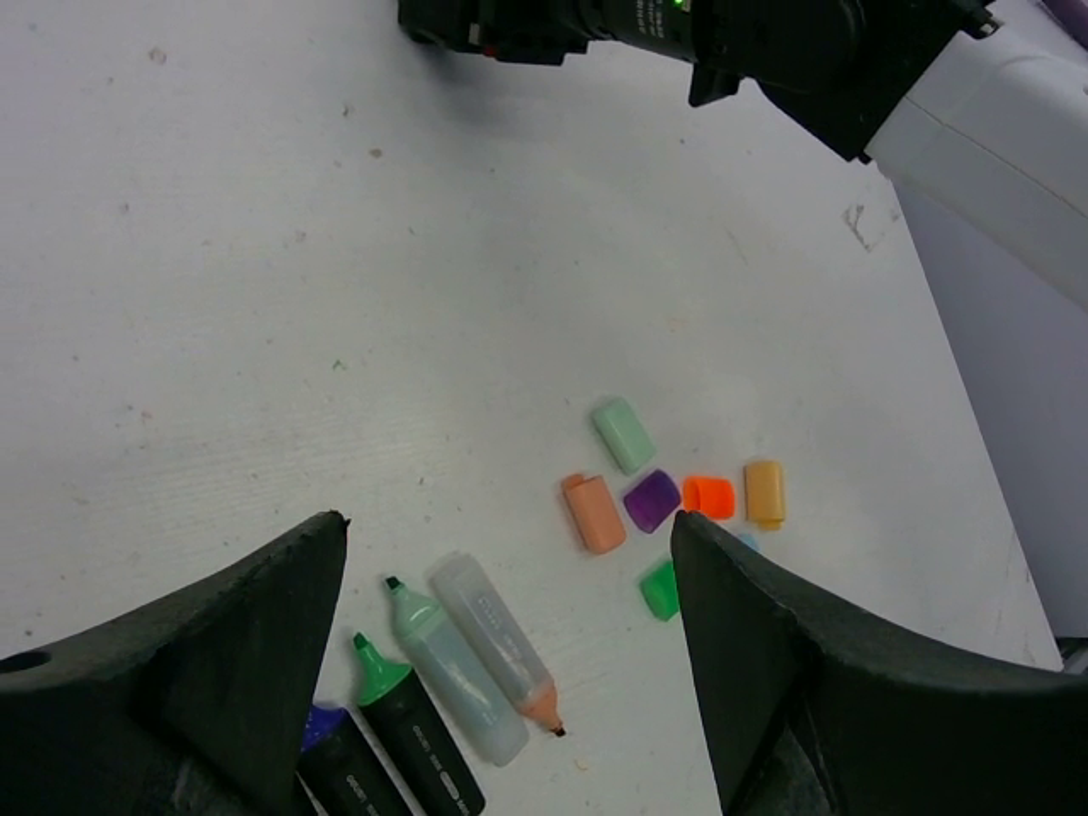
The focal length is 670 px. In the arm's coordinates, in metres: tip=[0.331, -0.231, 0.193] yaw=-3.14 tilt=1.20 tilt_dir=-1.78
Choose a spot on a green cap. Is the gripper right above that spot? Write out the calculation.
Green cap: at (658, 585)
Spot straight below the gripper: (338, 569)
Gap right in the image ≈ 0.177 m
Gap up in the image ≈ -0.003 m
Image right, in the arm's axes = (cos(yaw), sin(yaw)) = (cos(-3.14), sin(-3.14)) = (-1.000, -0.002)
Image up, in the arm's axes = (-sin(yaw), cos(yaw)) = (0.002, -1.000)
Move = gap right × image right + gap up × image up = 0.177 × (-1.000, -0.002) + (-0.003) × (0.002, -1.000) = (-0.177, 0.003) m
Goal = tip + move = (0.331, -0.231) + (-0.177, 0.003) = (0.154, -0.228) m
Length of the move = √((-0.177)² + 0.003²) = 0.177 m
Lined up (within 0.02 m)? 0.177 ≥ 0.02, so no
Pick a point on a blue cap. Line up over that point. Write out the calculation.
Blue cap: at (323, 721)
Spot straight below the gripper: (338, 569)
Gap right in the image ≈ -0.003 m
Gap up in the image ≈ -0.062 m
Image right, in the arm's axes = (cos(yaw), sin(yaw)) = (cos(-3.14), sin(-3.14)) = (-1.000, -0.002)
Image up, in the arm's axes = (-sin(yaw), cos(yaw)) = (0.002, -1.000)
Move = gap right × image right + gap up × image up = -0.003 × (-1.000, -0.002) + (-0.062) × (0.002, -1.000) = (0.003, 0.062) m
Goal = tip + move = (0.331, -0.231) + (0.003, 0.062) = (0.334, -0.169) m
Length of the move = √(0.003² + 0.062²) = 0.062 m
Lined up before moving (within 0.02 m)? 0.062 ≥ 0.02, so no
